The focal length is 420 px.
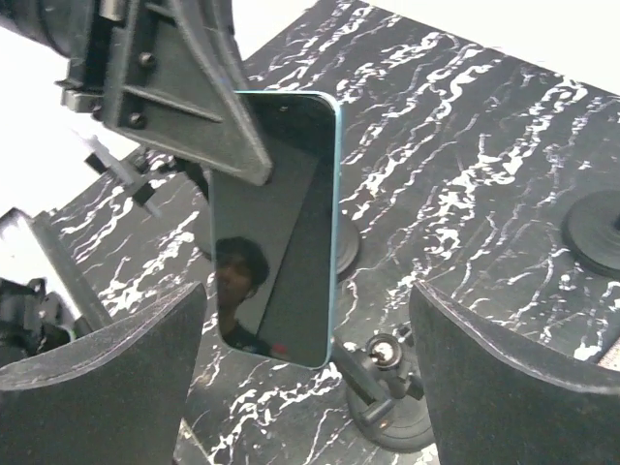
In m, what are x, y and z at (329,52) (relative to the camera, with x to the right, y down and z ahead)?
(0.034, -0.307, 0.717)

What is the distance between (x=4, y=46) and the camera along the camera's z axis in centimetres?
58.7

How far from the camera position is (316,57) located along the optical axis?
2.361 feet

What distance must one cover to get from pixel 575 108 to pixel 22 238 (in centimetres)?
84.1

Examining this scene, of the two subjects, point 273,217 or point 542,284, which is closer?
point 273,217

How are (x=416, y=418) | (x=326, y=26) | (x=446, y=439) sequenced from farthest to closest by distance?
(x=326, y=26)
(x=416, y=418)
(x=446, y=439)

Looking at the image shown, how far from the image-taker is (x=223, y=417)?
0.464 metres

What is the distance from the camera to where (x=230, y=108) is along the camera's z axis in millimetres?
176

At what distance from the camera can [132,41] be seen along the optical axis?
169 mm

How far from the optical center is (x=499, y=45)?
639 millimetres

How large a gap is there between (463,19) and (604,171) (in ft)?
1.131

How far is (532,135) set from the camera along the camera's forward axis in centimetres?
55.0

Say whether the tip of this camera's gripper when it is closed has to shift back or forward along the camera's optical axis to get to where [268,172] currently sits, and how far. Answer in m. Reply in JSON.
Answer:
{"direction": "forward", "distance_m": 0.036}

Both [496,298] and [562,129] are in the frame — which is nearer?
[496,298]

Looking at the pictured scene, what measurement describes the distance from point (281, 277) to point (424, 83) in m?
0.529

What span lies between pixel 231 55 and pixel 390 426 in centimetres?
38.2

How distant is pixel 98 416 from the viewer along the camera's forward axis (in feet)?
0.247

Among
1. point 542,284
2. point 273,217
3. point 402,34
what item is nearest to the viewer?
point 273,217

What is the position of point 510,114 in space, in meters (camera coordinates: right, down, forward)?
(0.275, -0.162, 0.572)

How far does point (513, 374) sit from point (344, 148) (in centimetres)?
55.3

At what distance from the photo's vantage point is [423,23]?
69.9cm

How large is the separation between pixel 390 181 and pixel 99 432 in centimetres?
52.1

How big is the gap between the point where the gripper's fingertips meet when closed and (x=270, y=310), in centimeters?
7.1

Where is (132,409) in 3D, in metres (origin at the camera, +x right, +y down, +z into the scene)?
(-0.038, 0.038, 0.089)

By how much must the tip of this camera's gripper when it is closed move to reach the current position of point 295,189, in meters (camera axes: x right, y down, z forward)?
(-0.005, -0.041, 0.042)

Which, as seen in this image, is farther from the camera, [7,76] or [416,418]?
[7,76]

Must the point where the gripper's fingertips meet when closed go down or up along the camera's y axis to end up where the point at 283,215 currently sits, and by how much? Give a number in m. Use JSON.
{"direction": "up", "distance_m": 0.029}
